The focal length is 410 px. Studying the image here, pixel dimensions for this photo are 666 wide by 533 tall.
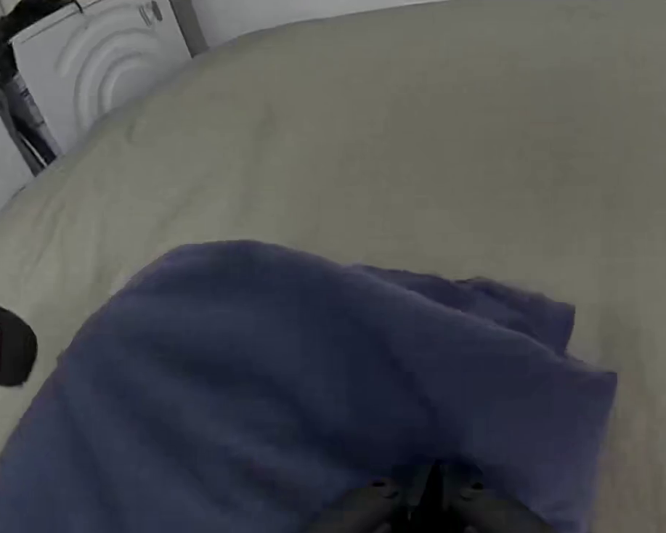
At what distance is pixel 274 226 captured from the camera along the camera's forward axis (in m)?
0.247

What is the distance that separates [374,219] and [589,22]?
0.493 metres

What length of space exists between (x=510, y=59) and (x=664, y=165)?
8.97 inches

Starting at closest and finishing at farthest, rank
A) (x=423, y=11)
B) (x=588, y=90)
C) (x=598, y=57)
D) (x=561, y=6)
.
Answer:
(x=588, y=90) → (x=598, y=57) → (x=561, y=6) → (x=423, y=11)

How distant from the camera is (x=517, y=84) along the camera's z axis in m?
0.297

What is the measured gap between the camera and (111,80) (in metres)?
1.026

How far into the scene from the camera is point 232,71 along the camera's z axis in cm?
69.8

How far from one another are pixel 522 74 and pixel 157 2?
1257mm

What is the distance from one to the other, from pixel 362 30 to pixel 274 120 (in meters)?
0.414

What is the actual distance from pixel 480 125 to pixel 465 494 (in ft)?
0.805

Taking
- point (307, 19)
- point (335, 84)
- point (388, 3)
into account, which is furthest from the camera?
point (307, 19)

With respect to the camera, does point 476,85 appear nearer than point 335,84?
Yes

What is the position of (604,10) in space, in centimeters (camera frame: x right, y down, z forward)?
(41.1, -43.2, 48.6)

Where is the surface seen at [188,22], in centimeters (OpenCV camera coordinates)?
(-56.9, -86.4, 130.5)

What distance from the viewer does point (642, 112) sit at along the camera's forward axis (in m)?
0.217

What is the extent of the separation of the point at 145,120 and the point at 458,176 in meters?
0.614

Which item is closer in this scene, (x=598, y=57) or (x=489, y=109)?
(x=489, y=109)

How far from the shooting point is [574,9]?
1.718 feet

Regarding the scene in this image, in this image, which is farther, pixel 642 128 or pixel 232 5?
pixel 232 5

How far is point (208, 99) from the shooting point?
579mm

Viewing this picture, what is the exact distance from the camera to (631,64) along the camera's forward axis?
0.283 metres

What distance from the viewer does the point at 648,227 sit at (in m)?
0.151

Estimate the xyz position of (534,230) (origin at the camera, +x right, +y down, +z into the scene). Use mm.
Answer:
(92, -17, 174)
